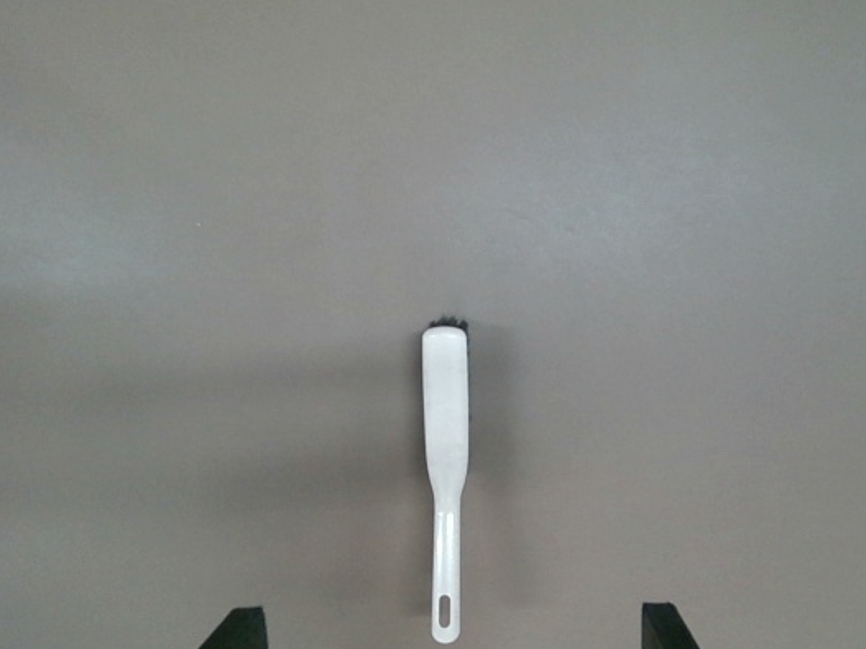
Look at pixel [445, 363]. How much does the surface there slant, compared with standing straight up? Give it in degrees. 86°
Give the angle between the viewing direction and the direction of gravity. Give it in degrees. 8°
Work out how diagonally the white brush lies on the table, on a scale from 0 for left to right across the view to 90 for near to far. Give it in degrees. 90°
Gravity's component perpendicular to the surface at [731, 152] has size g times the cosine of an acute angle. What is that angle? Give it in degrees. 0°
